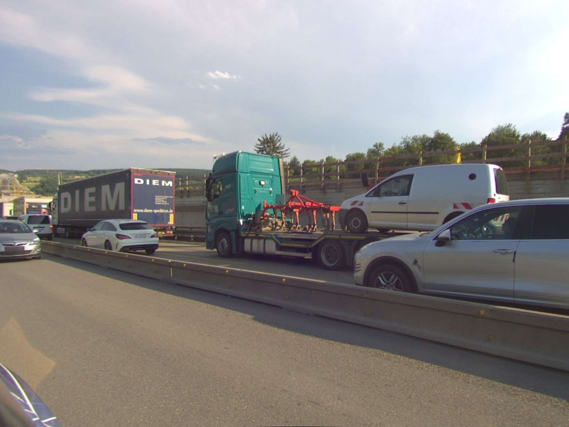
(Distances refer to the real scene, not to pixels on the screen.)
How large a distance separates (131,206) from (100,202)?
4834 mm

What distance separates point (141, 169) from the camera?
19.5m

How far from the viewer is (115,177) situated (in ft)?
68.0

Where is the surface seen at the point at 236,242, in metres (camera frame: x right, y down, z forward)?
(-1.69, 0.99, 12.60)

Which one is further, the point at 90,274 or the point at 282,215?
the point at 282,215

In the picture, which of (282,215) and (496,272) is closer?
(496,272)

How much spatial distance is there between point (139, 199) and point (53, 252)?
205 inches

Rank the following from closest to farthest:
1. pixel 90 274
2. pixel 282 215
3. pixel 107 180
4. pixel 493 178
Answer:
pixel 493 178 < pixel 90 274 < pixel 282 215 < pixel 107 180

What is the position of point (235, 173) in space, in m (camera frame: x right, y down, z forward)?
(-1.72, -1.38, 12.59)

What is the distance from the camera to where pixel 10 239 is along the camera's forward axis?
13.6m

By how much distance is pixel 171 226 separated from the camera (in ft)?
68.1

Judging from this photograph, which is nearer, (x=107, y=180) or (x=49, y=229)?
(x=107, y=180)

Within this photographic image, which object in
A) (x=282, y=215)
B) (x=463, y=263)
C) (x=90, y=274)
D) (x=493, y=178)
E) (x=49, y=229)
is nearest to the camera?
(x=463, y=263)

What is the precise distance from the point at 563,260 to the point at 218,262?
9.89 m

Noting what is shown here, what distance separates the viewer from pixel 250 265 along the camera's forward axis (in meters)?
10.9

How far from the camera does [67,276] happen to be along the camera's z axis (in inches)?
377

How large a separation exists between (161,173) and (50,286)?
12.9 m

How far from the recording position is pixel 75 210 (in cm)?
2566

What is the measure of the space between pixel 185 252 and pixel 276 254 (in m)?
6.25

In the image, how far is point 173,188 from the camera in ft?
67.6

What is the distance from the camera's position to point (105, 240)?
1390 cm

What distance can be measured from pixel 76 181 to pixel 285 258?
20967 millimetres

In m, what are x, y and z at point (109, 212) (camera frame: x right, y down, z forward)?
(-10.13, -0.03, 21.14)
